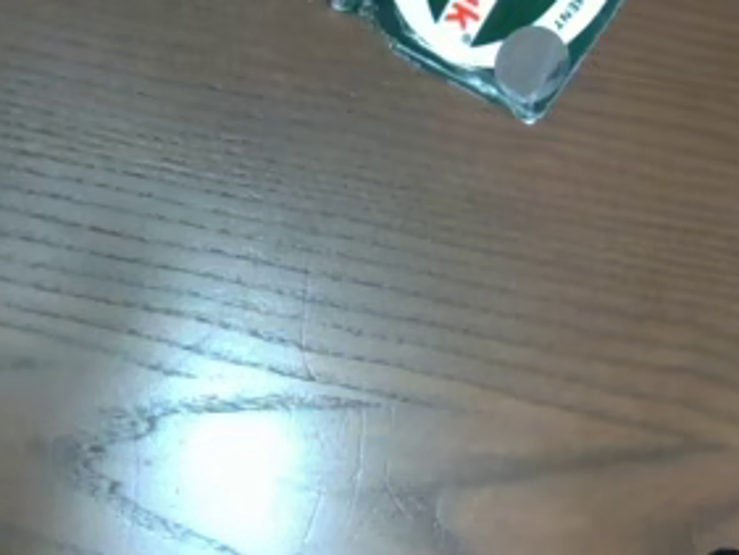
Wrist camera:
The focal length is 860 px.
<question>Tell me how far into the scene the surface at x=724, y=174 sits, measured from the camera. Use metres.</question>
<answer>0.255</answer>
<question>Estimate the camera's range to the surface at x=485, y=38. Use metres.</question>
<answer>0.196</answer>
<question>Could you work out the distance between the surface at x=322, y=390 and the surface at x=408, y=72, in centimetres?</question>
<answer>9.9</answer>
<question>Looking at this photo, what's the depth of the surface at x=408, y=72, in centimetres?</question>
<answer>23.0</answer>
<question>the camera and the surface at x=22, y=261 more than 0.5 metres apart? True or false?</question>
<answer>false</answer>
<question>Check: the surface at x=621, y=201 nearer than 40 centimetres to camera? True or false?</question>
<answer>true</answer>
